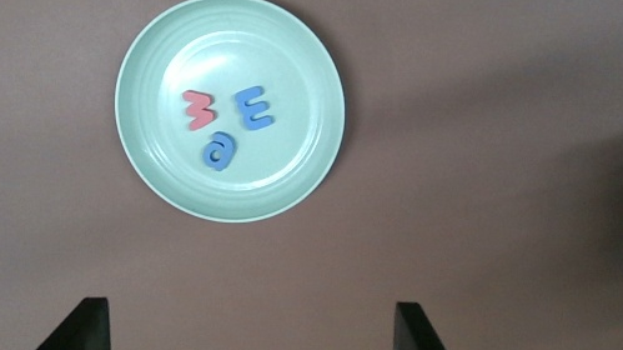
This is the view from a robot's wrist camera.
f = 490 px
Question: What is the distance that the fingertips are from the green plate @ (231, 93)?
Answer: 11.5 inches

